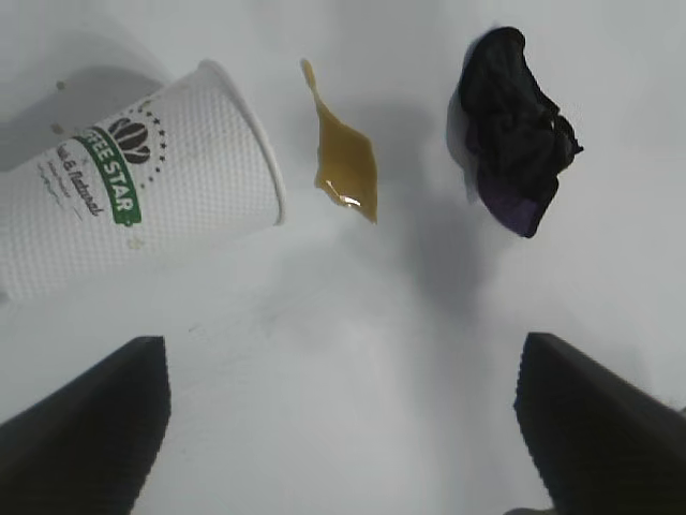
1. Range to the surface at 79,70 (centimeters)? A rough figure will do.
~26 centimeters
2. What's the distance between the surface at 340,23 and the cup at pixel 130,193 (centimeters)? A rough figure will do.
~18 centimeters
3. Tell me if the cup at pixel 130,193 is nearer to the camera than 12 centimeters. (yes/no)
no
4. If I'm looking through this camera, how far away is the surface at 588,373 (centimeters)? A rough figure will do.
~10 centimeters
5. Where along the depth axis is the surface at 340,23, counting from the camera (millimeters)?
~331 millimeters
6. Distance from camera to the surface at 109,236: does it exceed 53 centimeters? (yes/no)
no
